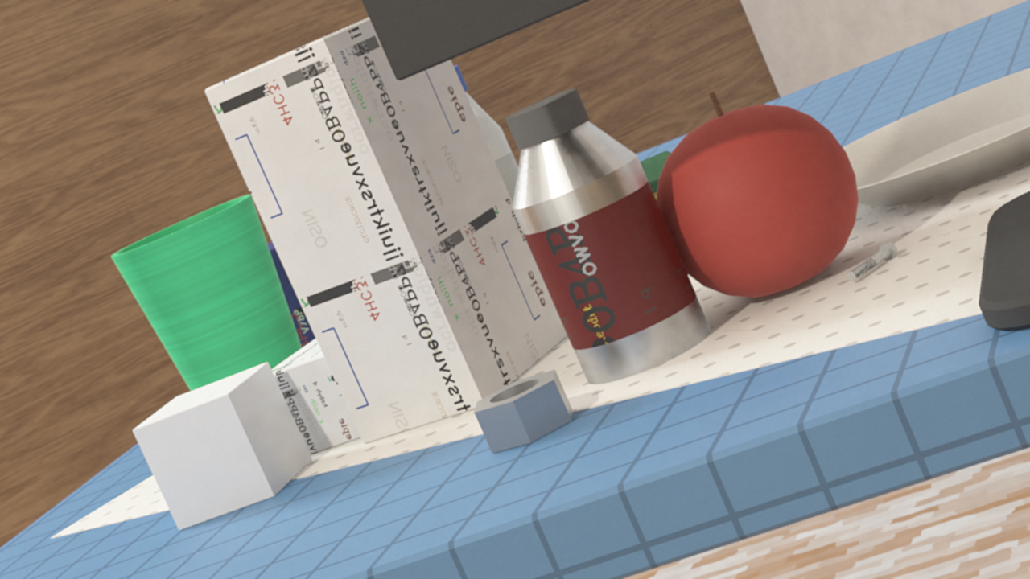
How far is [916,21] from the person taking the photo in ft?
16.311

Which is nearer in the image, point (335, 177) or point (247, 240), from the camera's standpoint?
point (335, 177)

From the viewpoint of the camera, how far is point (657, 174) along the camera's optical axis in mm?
1180

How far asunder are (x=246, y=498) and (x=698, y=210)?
226 mm

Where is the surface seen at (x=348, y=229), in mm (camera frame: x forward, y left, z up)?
(931, 68, 25)

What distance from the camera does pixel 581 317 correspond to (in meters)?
0.868

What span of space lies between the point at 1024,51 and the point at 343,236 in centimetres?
51.2

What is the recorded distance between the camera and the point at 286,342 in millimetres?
1102

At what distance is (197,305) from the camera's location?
1080 millimetres

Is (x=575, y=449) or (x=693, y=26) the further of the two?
(x=693, y=26)

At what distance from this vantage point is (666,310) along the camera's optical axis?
2.836 ft

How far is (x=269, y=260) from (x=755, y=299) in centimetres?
29.2

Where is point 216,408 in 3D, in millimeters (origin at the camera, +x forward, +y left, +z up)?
(931, 123, -49)

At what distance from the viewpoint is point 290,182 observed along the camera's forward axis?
0.936m

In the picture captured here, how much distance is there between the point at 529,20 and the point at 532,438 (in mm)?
155

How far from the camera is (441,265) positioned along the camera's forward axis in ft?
3.064

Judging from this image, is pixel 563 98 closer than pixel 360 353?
Yes
